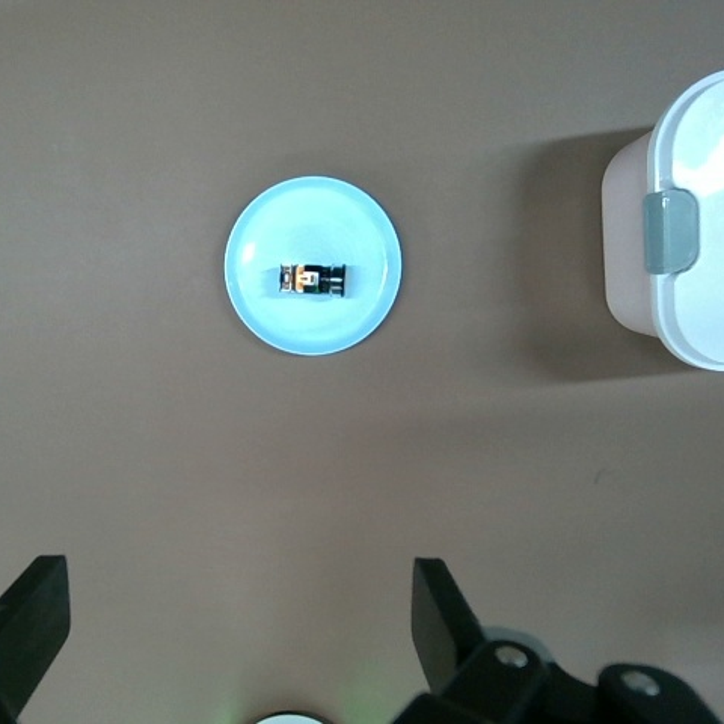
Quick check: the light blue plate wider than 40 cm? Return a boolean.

False

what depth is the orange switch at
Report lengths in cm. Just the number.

60

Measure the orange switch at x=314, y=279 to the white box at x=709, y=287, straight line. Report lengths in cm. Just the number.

34

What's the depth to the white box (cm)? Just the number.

47

